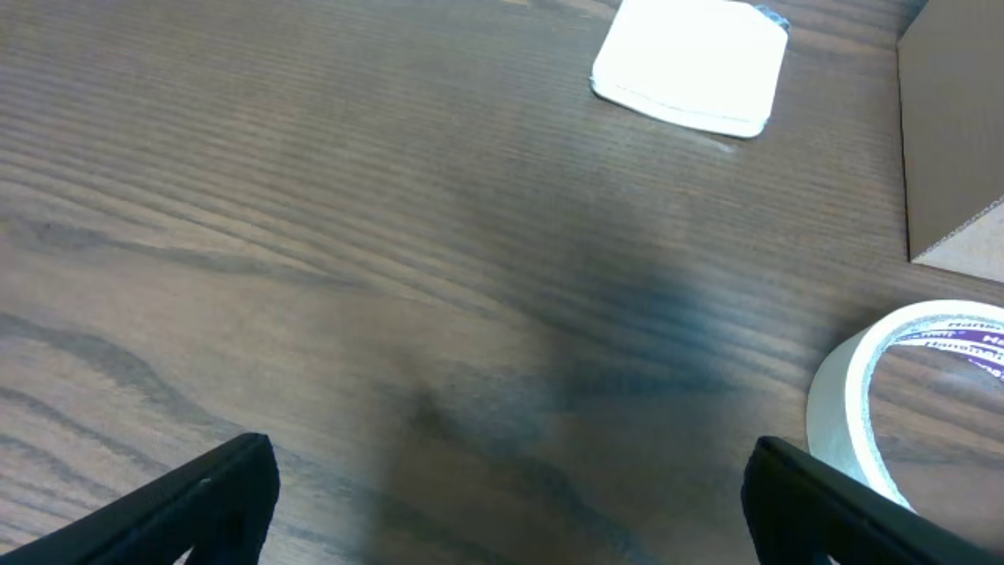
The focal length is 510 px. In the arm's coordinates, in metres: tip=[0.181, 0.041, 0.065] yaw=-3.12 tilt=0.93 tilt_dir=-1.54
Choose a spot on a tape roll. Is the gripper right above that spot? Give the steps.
Tape roll: pixel (957, 327)
Where the gripper would land: (504, 498)
Gap right in the picture ≈ 0.152 m
Gap up in the picture ≈ 0.052 m
Picture right, in the arm's axes = (cos(yaw), sin(yaw)) = (cos(-3.12), sin(-3.12)) = (-1.000, -0.022)
Picture up, in the arm's axes = (-sin(yaw), cos(yaw)) = (0.022, -1.000)
Move = gap right × picture right + gap up × picture up = 0.152 × (-1.000, -0.022) + 0.052 × (0.022, -1.000) = (-0.151, -0.055) m
Target = tip + move = (0.181, 0.041) + (-0.151, -0.055) = (0.030, -0.014) m
Length of the move = √((-0.151)² + (-0.055)²) = 0.161 m
Lined up (within 0.02 m)? 0.161 ≥ 0.02, so no
